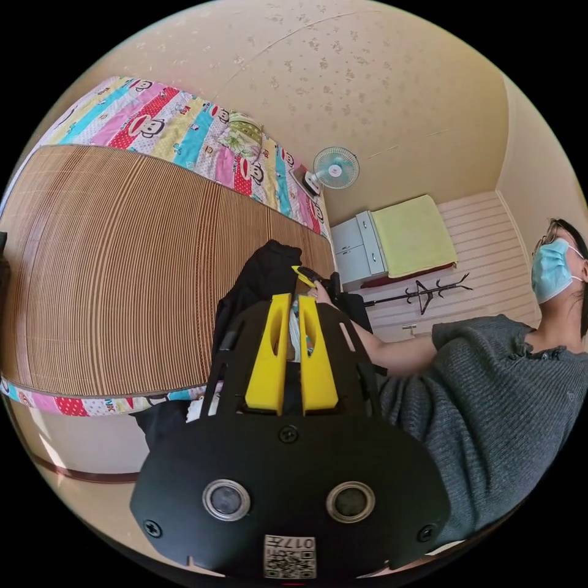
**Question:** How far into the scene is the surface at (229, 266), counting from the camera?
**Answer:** 60.9 centimeters

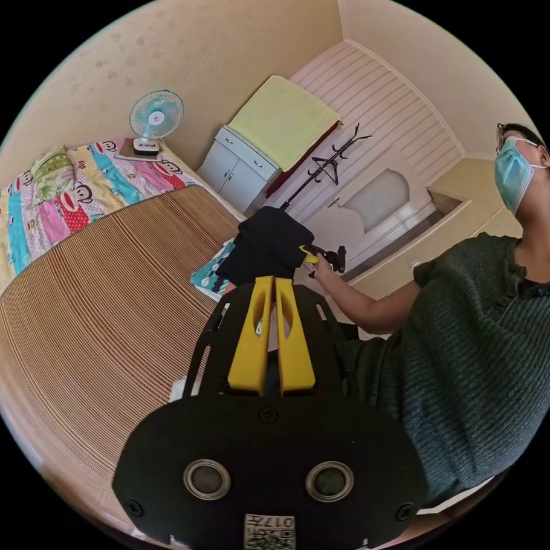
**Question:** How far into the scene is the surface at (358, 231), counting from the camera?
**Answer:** 219.7 centimeters

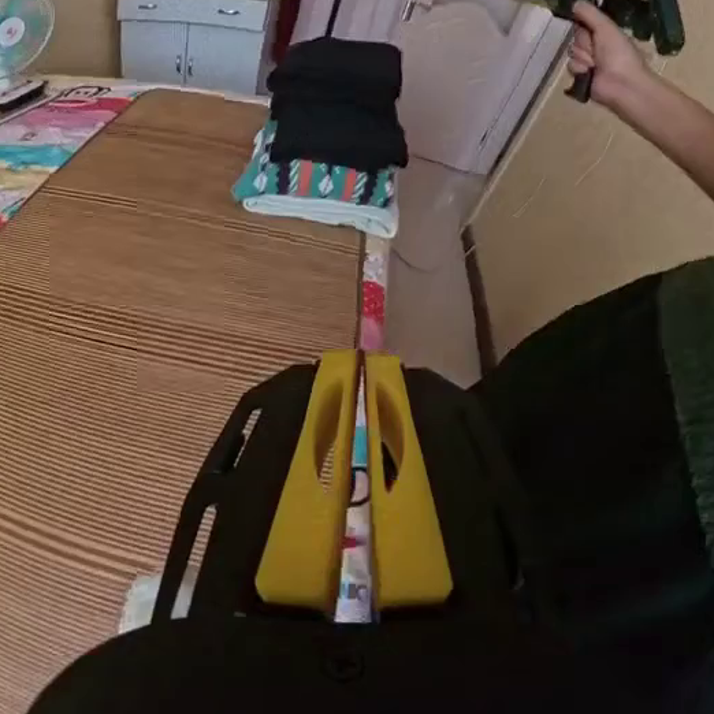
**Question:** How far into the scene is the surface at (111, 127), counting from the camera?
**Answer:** 85.8 centimeters

